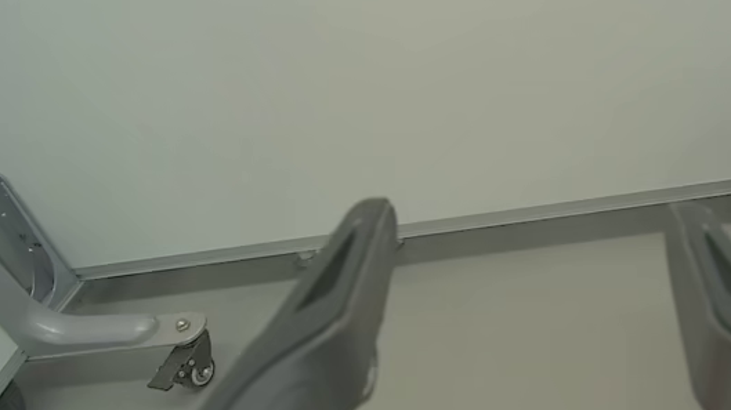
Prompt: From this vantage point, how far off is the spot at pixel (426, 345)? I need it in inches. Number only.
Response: 29.6

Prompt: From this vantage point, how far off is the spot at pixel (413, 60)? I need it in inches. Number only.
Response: 26.8

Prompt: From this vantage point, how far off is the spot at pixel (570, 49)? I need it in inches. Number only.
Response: 25.2

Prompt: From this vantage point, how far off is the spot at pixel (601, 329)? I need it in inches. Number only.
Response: 27.0

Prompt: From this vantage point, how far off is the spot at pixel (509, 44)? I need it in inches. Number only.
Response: 25.6

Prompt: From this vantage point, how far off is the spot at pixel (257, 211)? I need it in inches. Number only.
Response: 33.1

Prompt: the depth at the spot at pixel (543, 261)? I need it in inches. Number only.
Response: 31.3

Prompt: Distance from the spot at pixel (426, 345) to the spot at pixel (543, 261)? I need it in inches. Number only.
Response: 6.9

